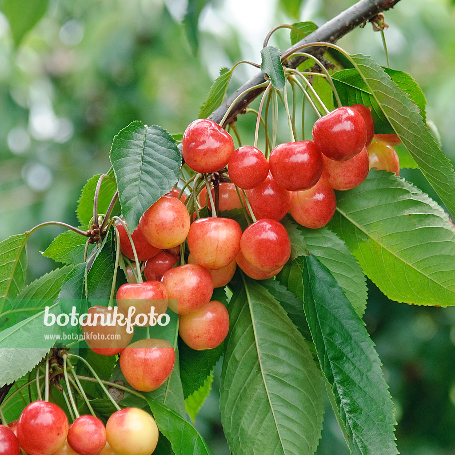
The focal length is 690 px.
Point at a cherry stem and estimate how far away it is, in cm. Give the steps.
Location: (96, 378)
Endpoints: (75, 354), (119, 410)
Size in pixels = √((119 - 75)² + (410 - 354)²) = 71 px
Actual size ≈ 2.9 cm
Depth = focal length × actual size / size in pixels = 690 × 2.9 / 71 = 28.2 cm
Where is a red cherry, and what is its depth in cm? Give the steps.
Location: (147, 363)
Endpoints: (125, 378), (173, 347)
Size in pixels = √((173 - 125)² + (378 - 347)²) = 57 px
Actual size ≈ 2.2 cm
Depth = focal length × actual size / size in pixels = 690 × 2.2 / 57 = 26.6 cm
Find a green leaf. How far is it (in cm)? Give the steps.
Location: (144, 168)
Endpoints: (132, 230), (149, 127)
Size in pixels = √((149 - 132)² + (230 - 127)²) = 104 px
Actual size ≈ 4.2 cm
Depth = focal length × actual size / size in pixels = 690 × 4.2 / 104 = 27.9 cm
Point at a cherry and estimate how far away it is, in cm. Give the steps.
Location: (214, 241)
Endpoints: (189, 249), (241, 233)
Size in pixels = √((241 - 189)² + (249 - 233)²) = 54 px
Actual size ≈ 2.2 cm
Depth = focal length × actual size / size in pixels = 690 × 2.2 / 54 = 28.1 cm
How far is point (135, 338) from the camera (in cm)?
28.2
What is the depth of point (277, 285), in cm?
30.2
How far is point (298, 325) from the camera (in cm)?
29.6
